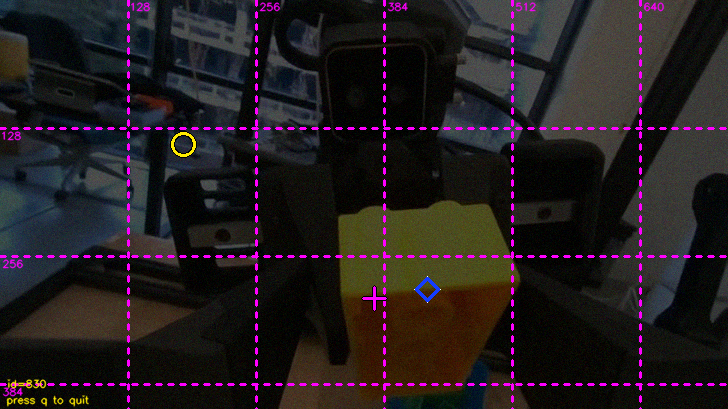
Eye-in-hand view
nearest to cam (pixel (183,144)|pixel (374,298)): Pixel (374,298).
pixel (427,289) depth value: 0.07 m.
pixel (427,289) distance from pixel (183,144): 3.34 m.
